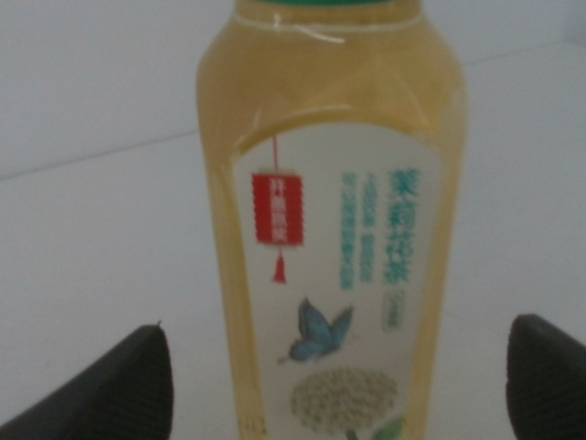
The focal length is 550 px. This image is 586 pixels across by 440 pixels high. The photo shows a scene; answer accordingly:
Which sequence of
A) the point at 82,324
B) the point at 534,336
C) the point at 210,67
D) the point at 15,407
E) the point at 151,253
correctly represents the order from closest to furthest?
the point at 534,336 → the point at 15,407 → the point at 82,324 → the point at 151,253 → the point at 210,67

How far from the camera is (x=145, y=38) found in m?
0.369

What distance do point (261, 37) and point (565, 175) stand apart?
23.3 cm

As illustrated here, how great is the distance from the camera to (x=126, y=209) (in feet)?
1.096

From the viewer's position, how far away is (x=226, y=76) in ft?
1.327

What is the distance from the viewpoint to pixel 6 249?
11.73 inches

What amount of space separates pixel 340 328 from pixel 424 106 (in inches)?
13.86

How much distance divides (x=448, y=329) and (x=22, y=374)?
18.0cm

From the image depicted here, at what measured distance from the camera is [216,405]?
0.708ft

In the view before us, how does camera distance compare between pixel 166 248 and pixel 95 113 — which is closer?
pixel 166 248

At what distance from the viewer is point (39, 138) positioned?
36.6cm

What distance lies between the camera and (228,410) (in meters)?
0.214

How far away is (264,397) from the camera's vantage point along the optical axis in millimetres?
150

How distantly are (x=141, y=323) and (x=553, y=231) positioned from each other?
0.222 meters

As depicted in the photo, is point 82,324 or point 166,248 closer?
point 82,324

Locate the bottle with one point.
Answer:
[337, 232]

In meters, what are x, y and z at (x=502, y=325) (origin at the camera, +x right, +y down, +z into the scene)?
(0.095, 0.048, 0.247)

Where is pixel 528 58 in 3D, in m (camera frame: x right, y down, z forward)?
(0.238, -0.164, 0.552)
